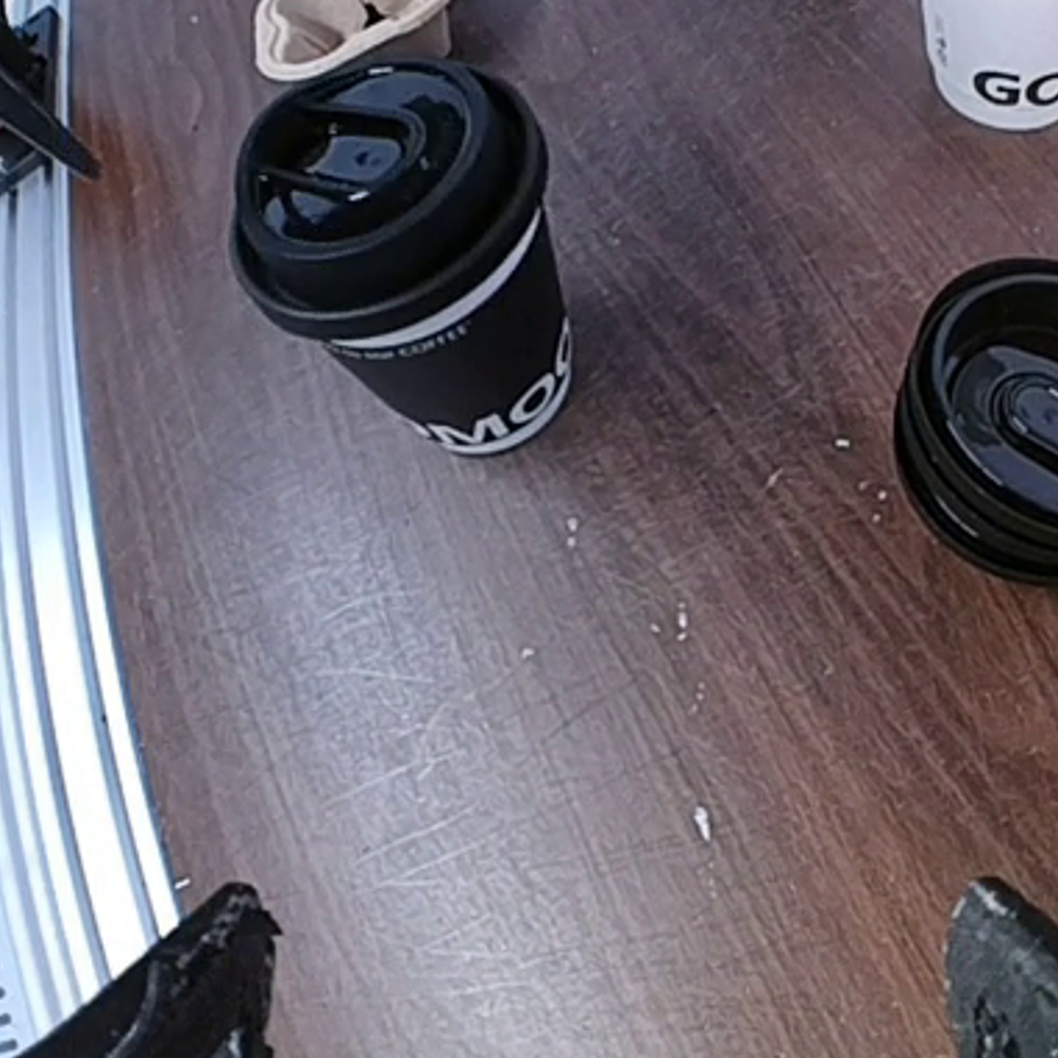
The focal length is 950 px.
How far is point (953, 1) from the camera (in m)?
0.283
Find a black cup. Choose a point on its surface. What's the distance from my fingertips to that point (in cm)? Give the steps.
Where the fingertips would meet: pixel (611, 947), depth ≈ 9.2 cm
Black cup: pixel (393, 238), depth ≈ 21.3 cm
Ahead = object depth − fingertip depth = 21.3 − 9.2 = 12.1 cm
Right of the fingertips ≈ -4.9 cm
Down from the fingertips ≈ -10.2 cm
Total distance = √(ahead² + right² + down²) = √(12.1² + (-4.9)² + (-10.2)²) = 16.6 cm
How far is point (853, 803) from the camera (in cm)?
24.8
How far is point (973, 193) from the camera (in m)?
0.319
